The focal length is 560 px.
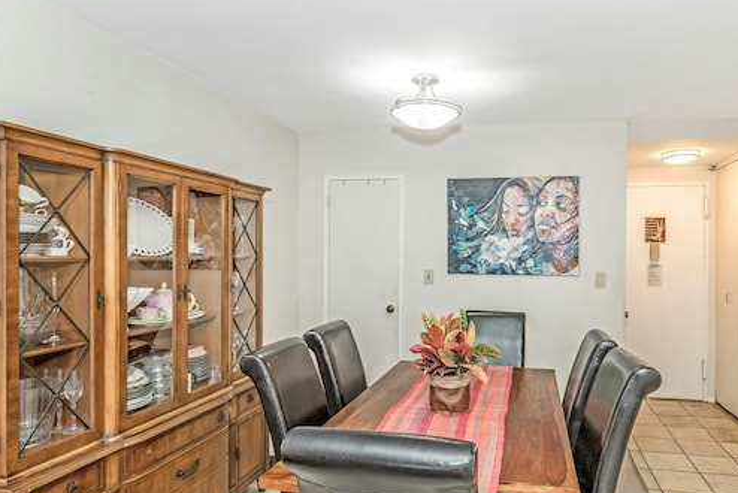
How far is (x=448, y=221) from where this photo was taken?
14.1ft

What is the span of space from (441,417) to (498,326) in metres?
1.42

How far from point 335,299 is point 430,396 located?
8.01 ft

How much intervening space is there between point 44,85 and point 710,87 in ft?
11.3

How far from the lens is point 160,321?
2.53m

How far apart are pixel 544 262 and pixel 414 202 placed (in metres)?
1.10

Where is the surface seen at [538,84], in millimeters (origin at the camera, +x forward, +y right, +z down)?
(3231, 995, -949)

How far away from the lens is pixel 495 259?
4201 mm

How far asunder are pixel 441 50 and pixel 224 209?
1378 millimetres

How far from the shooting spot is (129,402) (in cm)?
229

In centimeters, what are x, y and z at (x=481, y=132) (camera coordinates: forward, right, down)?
(427, 87, -88)

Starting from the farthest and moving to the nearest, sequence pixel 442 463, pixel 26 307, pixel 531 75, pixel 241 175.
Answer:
pixel 241 175, pixel 531 75, pixel 26 307, pixel 442 463

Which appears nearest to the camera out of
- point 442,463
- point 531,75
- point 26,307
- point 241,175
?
point 442,463

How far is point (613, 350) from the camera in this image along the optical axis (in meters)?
2.05

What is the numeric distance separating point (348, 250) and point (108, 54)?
2.37 metres

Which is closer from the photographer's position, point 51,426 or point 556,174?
point 51,426

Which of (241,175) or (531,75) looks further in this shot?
(241,175)

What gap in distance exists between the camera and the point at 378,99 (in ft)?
11.8

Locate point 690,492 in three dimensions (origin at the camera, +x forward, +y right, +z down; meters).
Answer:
(3.21, 1.92, 1.47)

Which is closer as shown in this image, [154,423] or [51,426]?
[51,426]

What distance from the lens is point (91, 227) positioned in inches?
82.7

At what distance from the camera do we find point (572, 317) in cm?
407

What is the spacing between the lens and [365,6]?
89.0 inches
